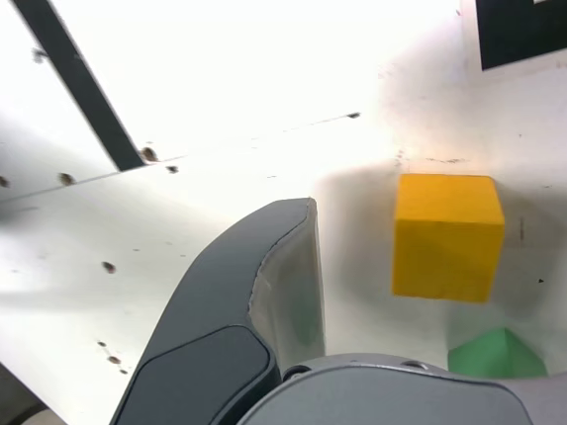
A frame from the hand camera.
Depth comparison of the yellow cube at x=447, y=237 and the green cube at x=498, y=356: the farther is the green cube.
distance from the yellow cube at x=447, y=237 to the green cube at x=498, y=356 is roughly four inches
